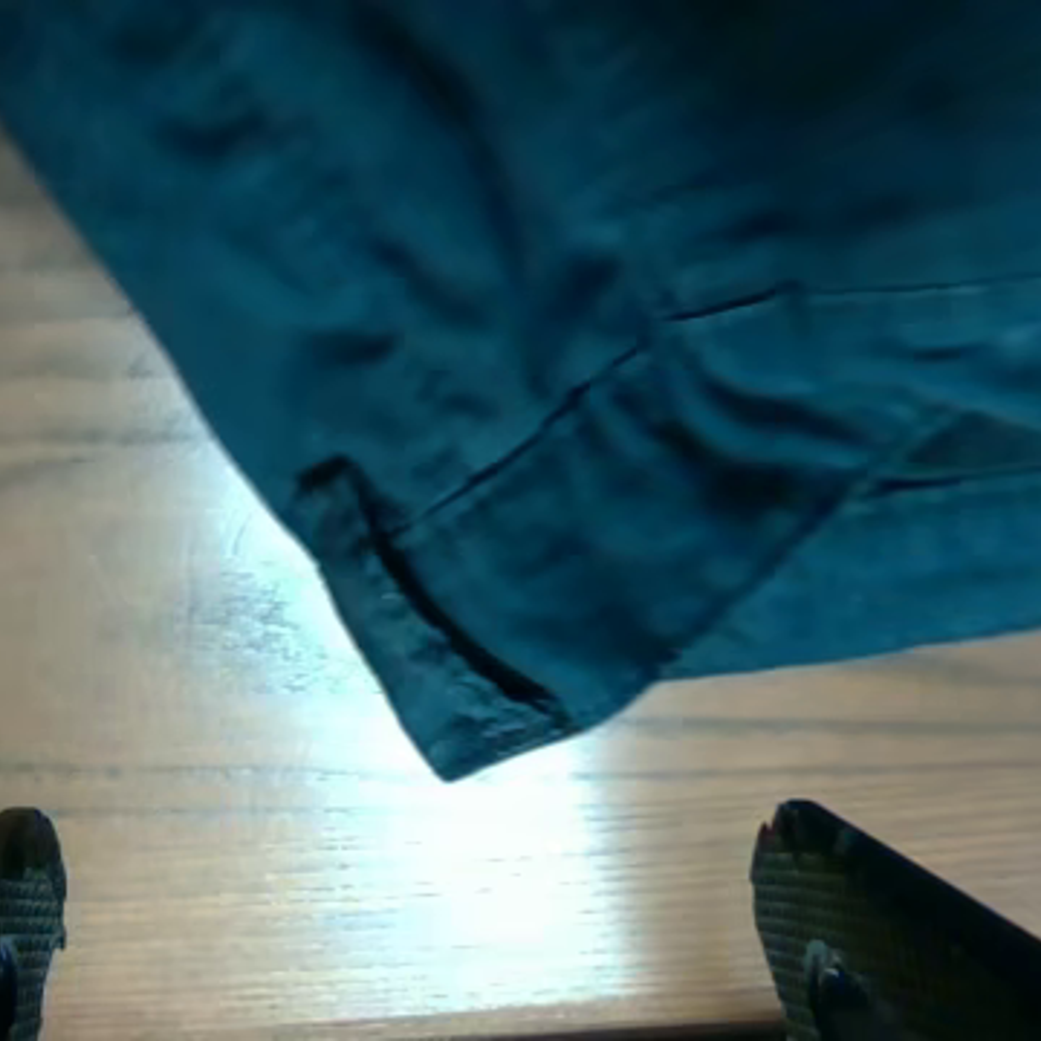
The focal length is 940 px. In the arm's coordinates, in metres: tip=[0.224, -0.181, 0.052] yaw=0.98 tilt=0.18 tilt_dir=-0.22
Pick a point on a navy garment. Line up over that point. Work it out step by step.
Navy garment: at (741, 331)
Going straight down, the gripper lands at: (387, 589)
Gap right in the image ~ 0.047 m
Gap up in the image ~ 0.031 m
Image right, in the arm's axes = (cos(yaw), sin(yaw)) = (cos(0.98), sin(0.98)) = (0.557, 0.830)
Image up, in the arm's axes = (-sin(yaw), cos(yaw)) = (-0.830, 0.557)
Move = gap right * image right + gap up * image up = 0.047 * (0.557, 0.830) + 0.031 * (-0.830, 0.557) = (0.000, 0.056) m
New position = tip + move = (0.224, -0.181) + (0.000, 0.056) = (0.224, -0.125) m
Length of the move = sqrt(0.000**2 + 0.056**2) = 0.056 m
Lined up before the move (within 0.02 m)? 0.056 >= 0.02, so no
